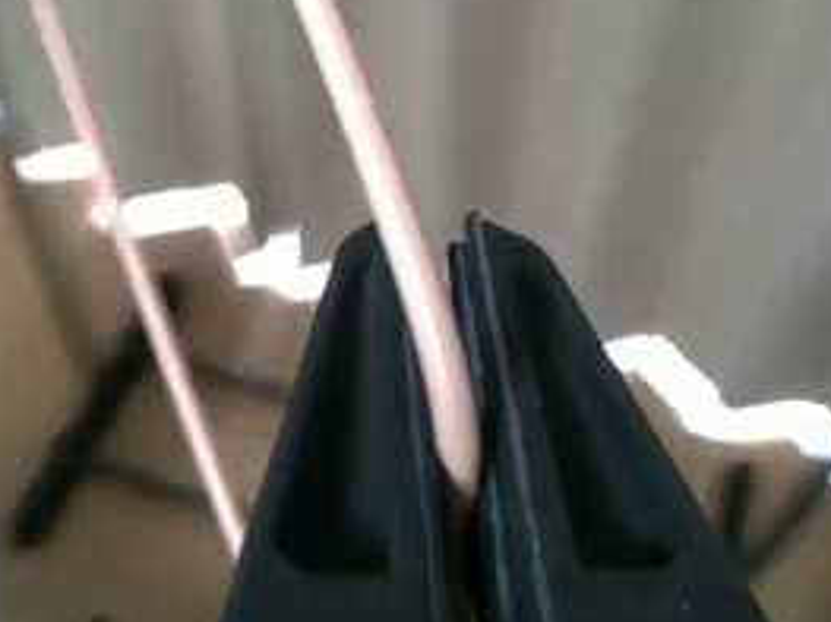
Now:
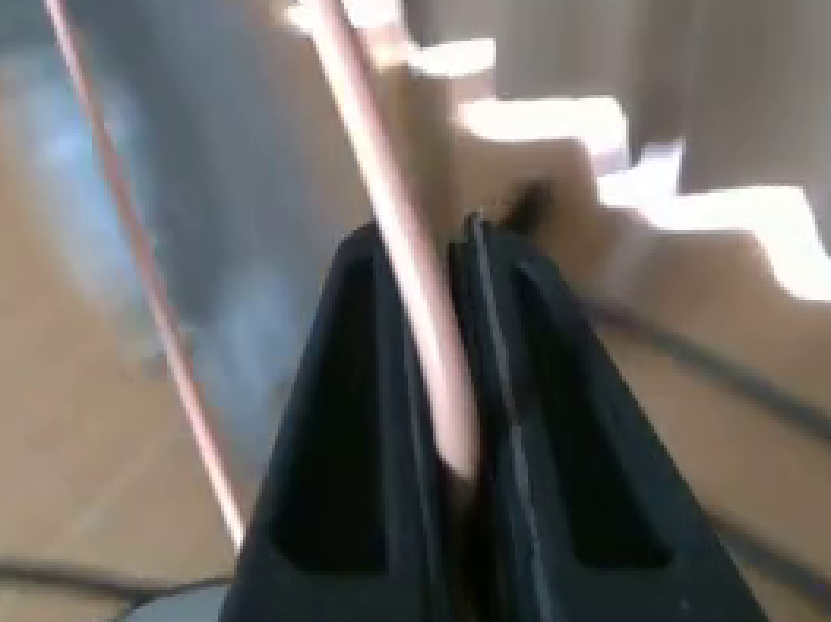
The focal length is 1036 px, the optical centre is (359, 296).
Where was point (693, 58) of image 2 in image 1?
[288, 143]
